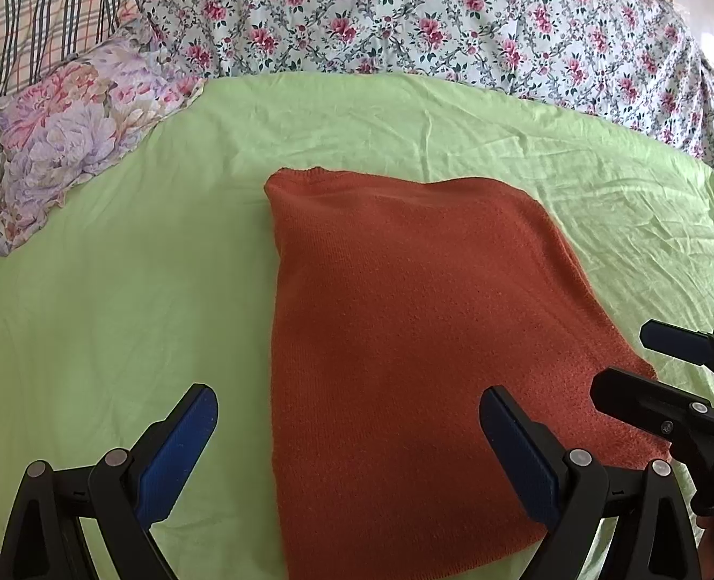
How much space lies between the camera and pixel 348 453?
139mm

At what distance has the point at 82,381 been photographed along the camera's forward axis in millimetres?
170

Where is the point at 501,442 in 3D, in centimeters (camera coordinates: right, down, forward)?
(4.8, 5.0, 9.4)

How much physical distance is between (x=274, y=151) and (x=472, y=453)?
377 millimetres

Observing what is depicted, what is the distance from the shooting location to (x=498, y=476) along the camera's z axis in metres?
0.130

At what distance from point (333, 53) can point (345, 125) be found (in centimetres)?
18.5

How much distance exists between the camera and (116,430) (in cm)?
15.4

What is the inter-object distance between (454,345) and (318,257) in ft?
0.307

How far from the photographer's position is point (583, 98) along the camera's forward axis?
1.487ft

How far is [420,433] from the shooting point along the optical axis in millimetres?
142

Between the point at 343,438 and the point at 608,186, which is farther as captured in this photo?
the point at 608,186

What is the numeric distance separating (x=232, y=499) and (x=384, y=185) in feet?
0.853

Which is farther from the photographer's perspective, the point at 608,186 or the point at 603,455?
the point at 608,186

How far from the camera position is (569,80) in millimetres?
437

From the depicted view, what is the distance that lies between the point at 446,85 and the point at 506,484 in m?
0.556

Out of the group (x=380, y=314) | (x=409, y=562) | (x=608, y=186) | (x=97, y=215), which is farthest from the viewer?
(x=608, y=186)

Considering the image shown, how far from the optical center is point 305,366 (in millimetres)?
164

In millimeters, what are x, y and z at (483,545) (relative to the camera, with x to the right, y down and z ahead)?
(61, 119, 112)

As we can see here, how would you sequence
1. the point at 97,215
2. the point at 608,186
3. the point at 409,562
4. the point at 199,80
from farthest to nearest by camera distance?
the point at 199,80, the point at 608,186, the point at 97,215, the point at 409,562

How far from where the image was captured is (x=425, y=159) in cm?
37.7

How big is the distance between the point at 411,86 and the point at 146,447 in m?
0.558

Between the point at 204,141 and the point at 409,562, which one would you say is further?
the point at 204,141

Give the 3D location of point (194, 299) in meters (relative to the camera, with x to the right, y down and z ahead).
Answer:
(-0.122, 0.007, 0.229)
